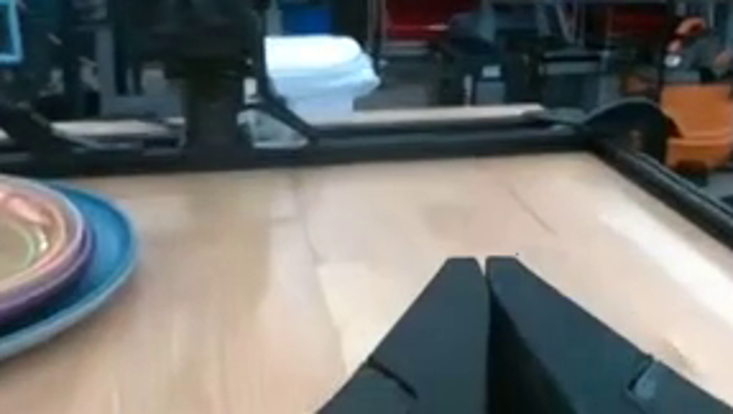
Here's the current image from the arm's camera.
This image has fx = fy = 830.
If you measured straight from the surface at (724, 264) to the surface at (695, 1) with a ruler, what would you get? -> My estimate is 305.4 centimetres.
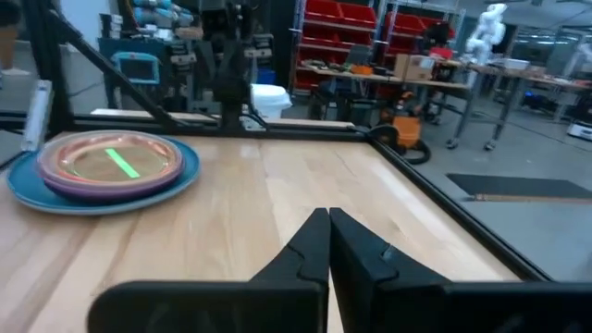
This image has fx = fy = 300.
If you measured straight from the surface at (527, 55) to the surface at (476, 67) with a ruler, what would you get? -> My estimate is 251.3 centimetres.
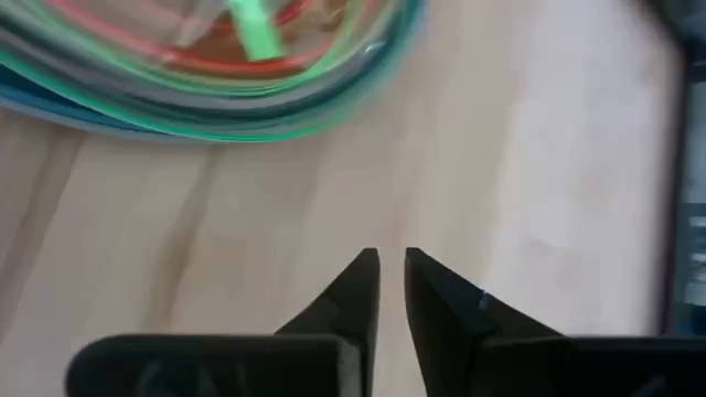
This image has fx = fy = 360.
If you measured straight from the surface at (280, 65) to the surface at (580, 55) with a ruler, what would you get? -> My estimate is 32.7 centimetres.
